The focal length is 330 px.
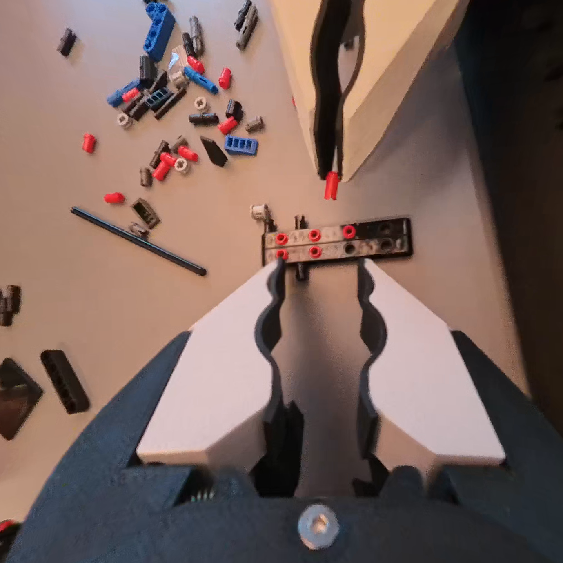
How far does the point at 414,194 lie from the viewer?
15.1cm

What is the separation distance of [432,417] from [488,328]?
0.086 meters

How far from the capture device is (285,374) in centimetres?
15.5

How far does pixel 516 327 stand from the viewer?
0.406 ft

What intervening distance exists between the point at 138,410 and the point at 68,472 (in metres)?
0.015

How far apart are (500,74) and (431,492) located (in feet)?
0.530

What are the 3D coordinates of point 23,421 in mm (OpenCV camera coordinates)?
(-140, 78, 196)

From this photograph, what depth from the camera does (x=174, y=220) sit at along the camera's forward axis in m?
0.192

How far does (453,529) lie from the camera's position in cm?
4.4

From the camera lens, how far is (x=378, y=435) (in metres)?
0.066

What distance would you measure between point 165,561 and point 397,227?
0.447 ft

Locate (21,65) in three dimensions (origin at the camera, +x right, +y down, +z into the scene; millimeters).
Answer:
(-172, -145, 254)

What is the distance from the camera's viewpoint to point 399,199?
153 millimetres

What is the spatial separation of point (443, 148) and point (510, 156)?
0.031 m

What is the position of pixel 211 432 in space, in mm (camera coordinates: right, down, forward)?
(-14, 31, 67)

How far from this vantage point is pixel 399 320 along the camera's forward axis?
0.305 feet

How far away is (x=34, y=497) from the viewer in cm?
18.6

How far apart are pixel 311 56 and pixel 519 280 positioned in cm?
11.1
